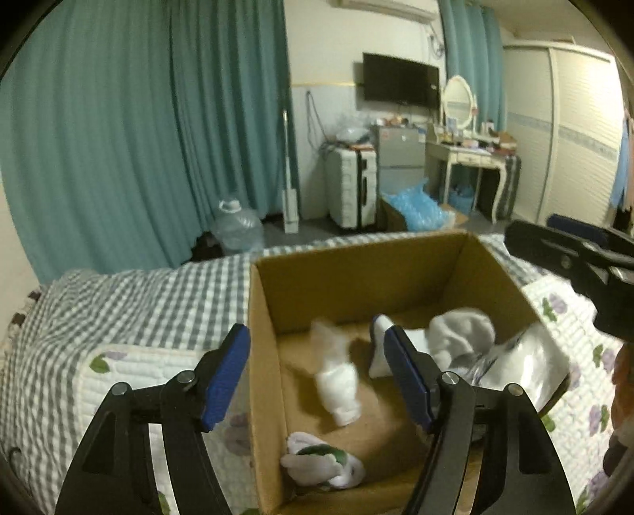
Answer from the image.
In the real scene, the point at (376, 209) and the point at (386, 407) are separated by 1630 millimeters, point to point.
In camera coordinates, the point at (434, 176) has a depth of 1776 millimeters.
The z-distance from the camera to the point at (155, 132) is 1099 millimeters.
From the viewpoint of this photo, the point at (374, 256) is 207 millimeters away.
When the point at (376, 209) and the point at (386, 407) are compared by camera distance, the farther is the point at (376, 209).
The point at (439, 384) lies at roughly 69 millimeters from the camera.
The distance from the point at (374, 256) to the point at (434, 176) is 1971 millimeters.
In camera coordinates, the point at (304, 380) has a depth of 214 millimeters.
